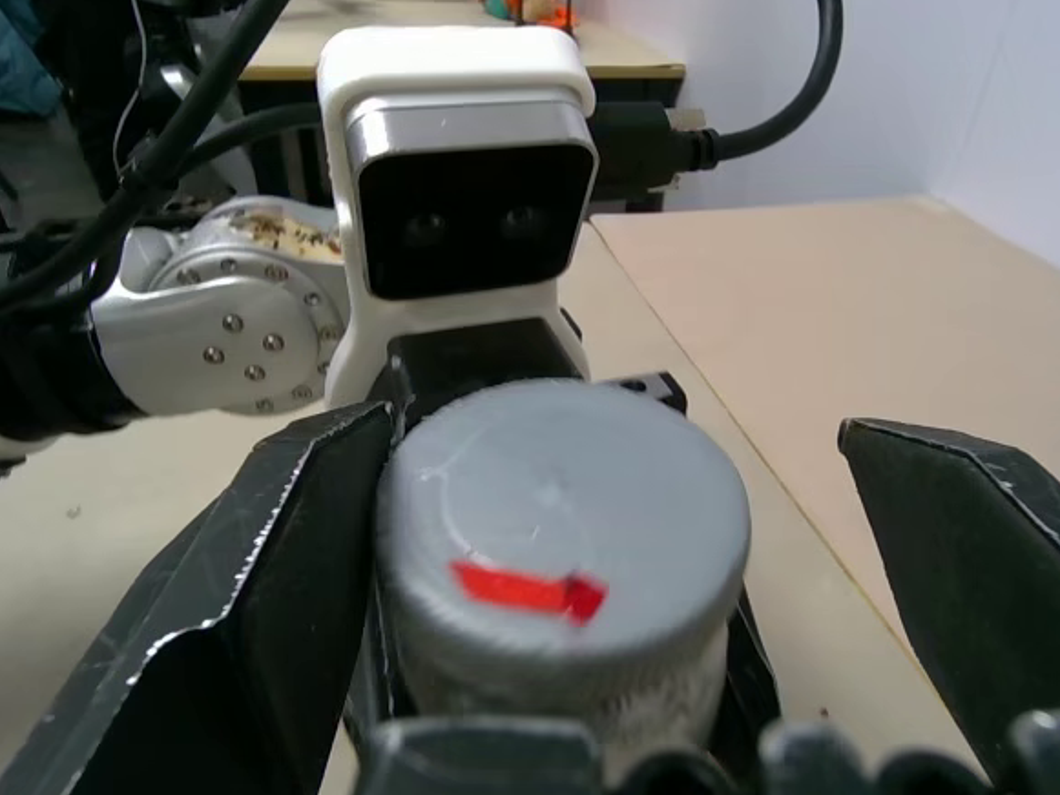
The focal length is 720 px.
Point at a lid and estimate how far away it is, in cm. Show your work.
Pixel: (561, 505)
Edge pixels: (378, 538), (748, 538)
Apparent span = 748 - 378 = 370 px
Physical span ≈ 4.3 cm
Distance = focal length * physical span / apparent span = 720 * 4.3 / 370 = 8.4 cm
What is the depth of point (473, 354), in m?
0.144
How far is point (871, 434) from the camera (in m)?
0.094
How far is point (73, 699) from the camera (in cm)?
5.5
